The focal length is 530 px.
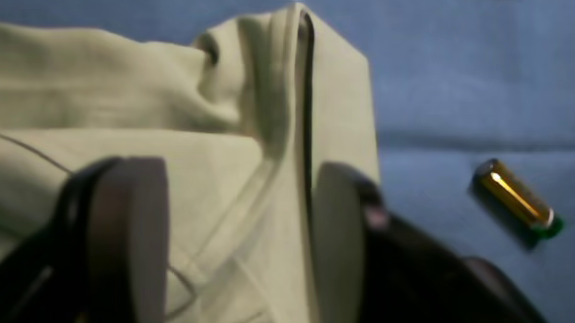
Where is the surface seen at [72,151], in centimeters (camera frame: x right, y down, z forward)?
(-7.3, -0.3, 17.6)

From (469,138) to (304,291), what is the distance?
0.12m

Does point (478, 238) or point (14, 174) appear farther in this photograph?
point (478, 238)

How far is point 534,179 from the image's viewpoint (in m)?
0.29

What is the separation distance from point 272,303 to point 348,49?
0.392 ft

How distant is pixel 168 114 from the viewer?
206 millimetres

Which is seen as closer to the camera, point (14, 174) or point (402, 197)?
point (14, 174)

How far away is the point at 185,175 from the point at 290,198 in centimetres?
4.8

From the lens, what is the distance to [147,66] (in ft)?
0.68

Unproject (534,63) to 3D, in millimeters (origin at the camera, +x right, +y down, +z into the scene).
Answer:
(128, -50, 302)

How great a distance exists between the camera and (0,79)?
18.9 cm

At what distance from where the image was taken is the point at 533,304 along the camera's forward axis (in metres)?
0.27

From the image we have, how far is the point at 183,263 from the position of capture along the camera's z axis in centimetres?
19.0

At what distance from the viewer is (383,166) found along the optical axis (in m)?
0.25

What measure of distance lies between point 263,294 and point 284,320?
0.01 metres

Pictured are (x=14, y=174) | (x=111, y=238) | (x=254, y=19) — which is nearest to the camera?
(x=111, y=238)

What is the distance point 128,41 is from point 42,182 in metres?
0.07

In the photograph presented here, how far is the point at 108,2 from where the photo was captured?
221 mm

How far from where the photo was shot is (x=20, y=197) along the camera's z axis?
0.536ft

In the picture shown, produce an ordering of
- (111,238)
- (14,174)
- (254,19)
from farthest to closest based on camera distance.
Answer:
(254,19), (14,174), (111,238)

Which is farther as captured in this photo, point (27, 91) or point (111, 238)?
point (27, 91)

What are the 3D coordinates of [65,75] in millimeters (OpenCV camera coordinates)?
(-83, -32, 197)

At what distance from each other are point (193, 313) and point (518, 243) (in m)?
0.17
